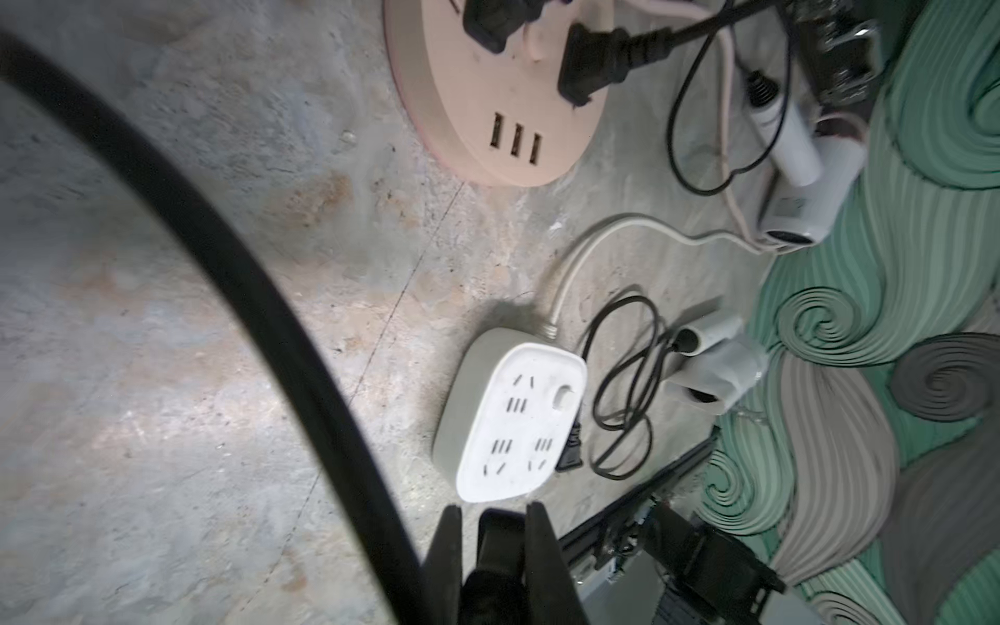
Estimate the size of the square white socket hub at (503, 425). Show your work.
Actual span ≈ 9.8 cm
Opposite edges: (473, 502), (538, 339)
Span in pixels = √((538 − 473)² + (502 − 339)²) = 175 px
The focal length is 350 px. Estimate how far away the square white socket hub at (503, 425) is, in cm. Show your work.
Depth = focal length × actual span ÷ span in pixels = 350 × 9.8 ÷ 175 = 19.6 cm
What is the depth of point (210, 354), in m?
0.130
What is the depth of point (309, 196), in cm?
13.6
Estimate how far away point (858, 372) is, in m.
0.548
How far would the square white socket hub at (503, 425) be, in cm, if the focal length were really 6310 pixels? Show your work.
Depth = focal length × actual span ÷ span in pixels = 6310 × 9.8 ÷ 175 = 353.4 cm
